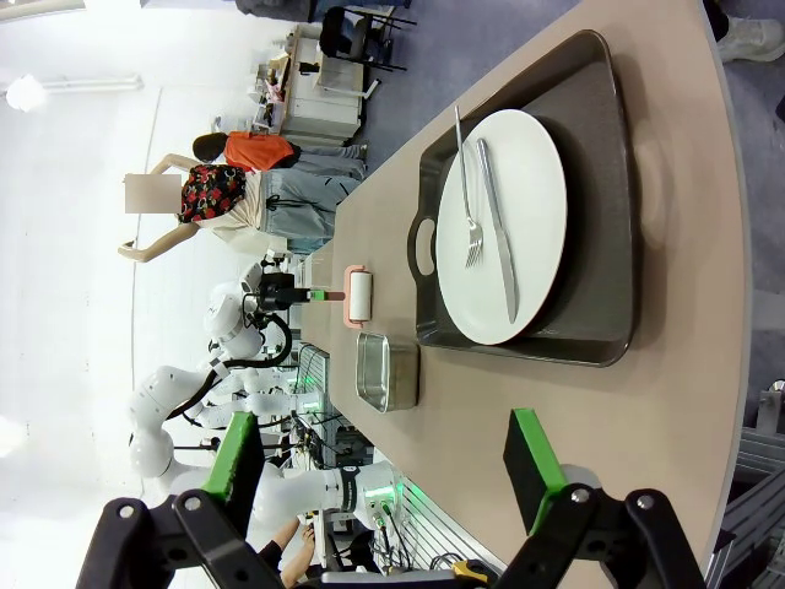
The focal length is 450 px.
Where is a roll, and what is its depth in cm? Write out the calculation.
Location: (361, 281)
Endpoints: (359, 321), (361, 272)
Span in the image = √((361 - 359)² + (321 - 272)²) = 49 px
Actual span ≈ 10.4 cm
Depth = focal length × actual span / span in the image = 450 × 10.4 / 49 = 95.5 cm
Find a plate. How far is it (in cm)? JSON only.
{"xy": [521, 150], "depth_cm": 43.4}
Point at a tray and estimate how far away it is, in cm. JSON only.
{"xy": [584, 324], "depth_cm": 36.4}
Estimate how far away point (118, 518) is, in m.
0.081
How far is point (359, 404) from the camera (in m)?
1.011
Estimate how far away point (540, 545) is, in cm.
8.1
